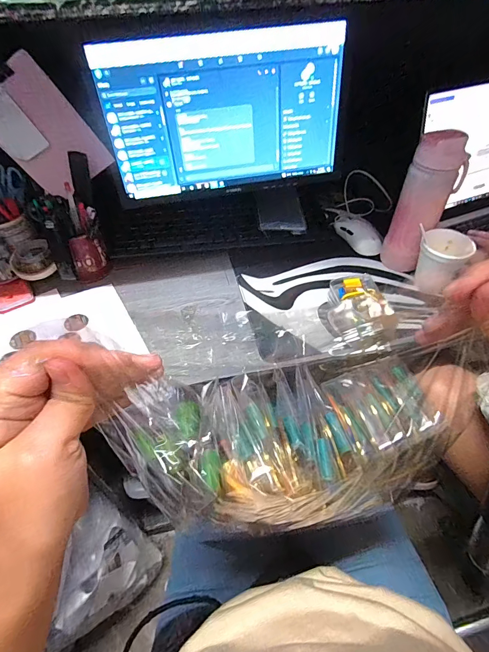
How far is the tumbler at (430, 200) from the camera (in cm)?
59.5
